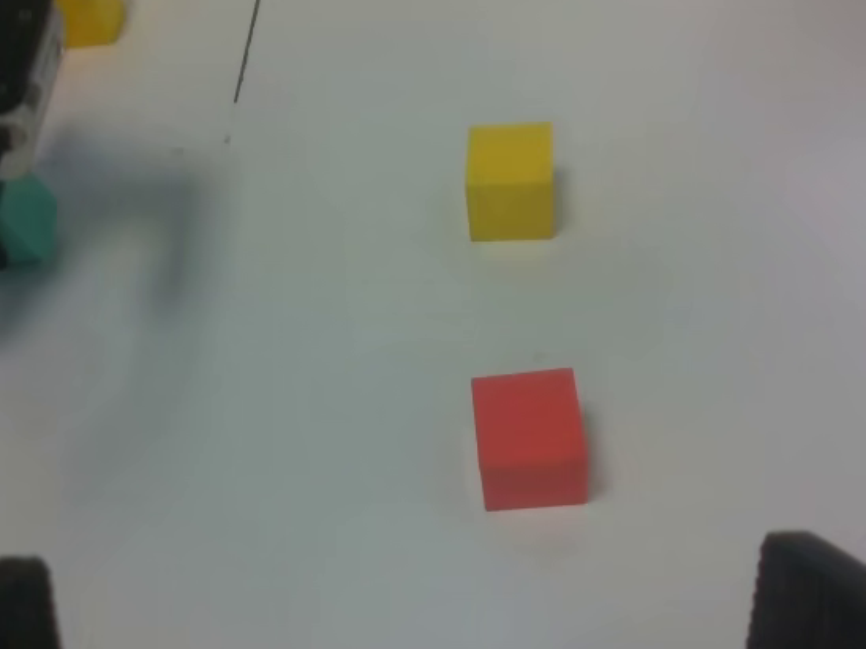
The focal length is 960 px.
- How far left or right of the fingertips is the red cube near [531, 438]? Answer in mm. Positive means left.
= -68
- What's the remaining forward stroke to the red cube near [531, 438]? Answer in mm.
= 222
